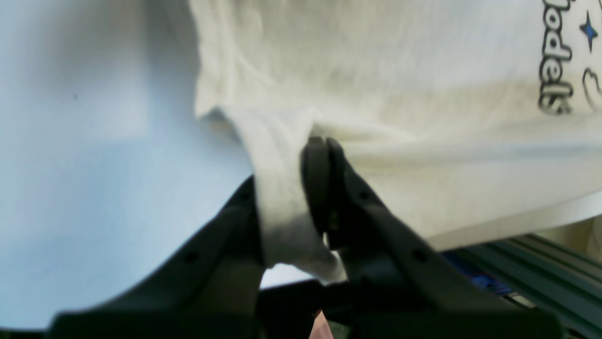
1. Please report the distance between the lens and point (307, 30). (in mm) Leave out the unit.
124
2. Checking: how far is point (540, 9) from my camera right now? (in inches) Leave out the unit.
6.5
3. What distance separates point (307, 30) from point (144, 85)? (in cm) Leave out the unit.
8.1
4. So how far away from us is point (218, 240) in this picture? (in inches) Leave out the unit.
2.7
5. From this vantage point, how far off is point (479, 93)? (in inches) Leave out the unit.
6.5
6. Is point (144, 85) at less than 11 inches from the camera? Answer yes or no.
Yes
